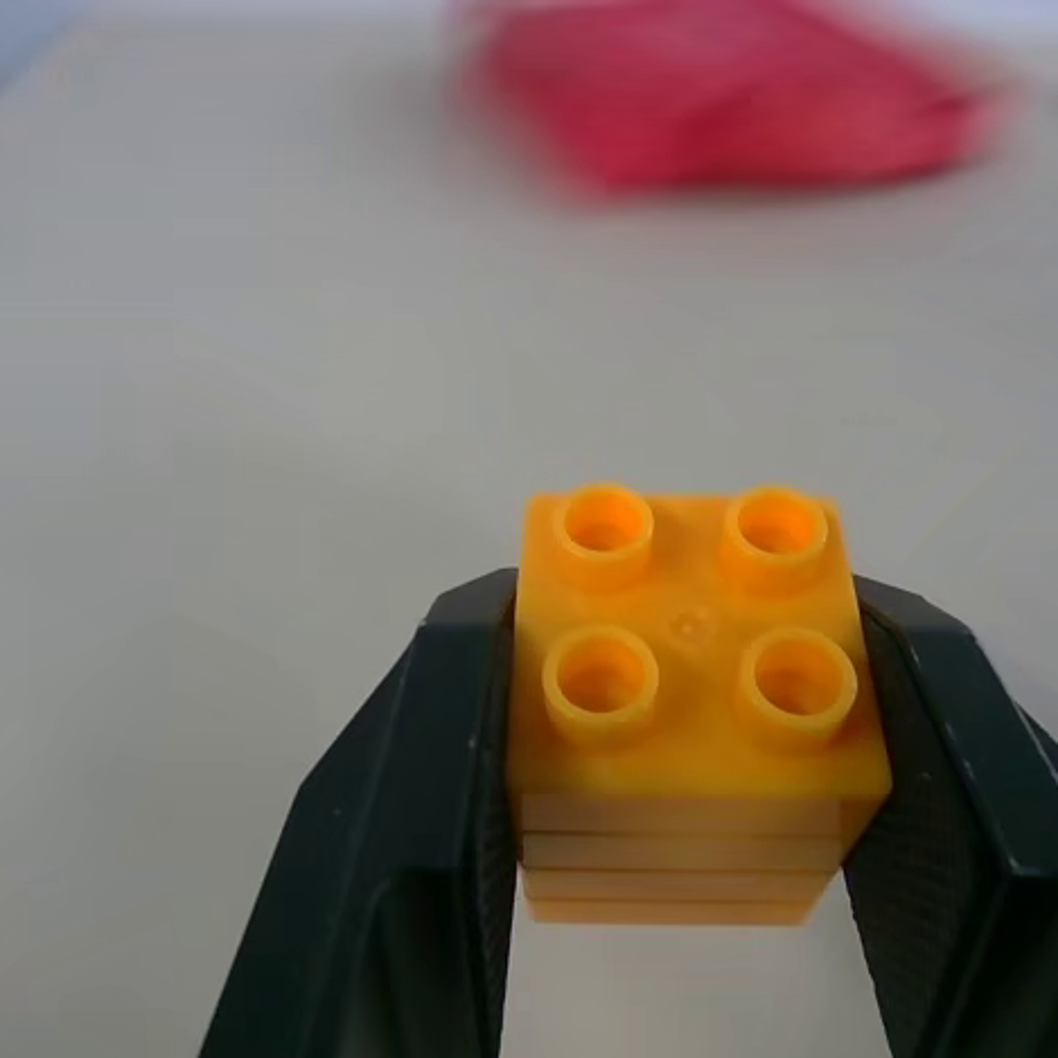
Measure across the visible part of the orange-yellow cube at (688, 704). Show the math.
True size ≈ 3.1 cm
Endpoints: (513, 704), (876, 704)
Size in pixels = 876 − 513 = 363 px
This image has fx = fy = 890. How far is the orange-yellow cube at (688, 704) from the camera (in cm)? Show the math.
Distance = focal length × true size ÷ size in pixels = 890 × 3.1 ÷ 363 = 7.6 cm
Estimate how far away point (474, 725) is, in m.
0.066
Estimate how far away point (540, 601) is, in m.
0.084
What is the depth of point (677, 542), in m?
0.088
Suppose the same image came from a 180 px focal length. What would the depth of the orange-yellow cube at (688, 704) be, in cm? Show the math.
Distance = focal length × true size ÷ size in pixels = 180 × 3.1 ÷ 363 = 1.5 cm
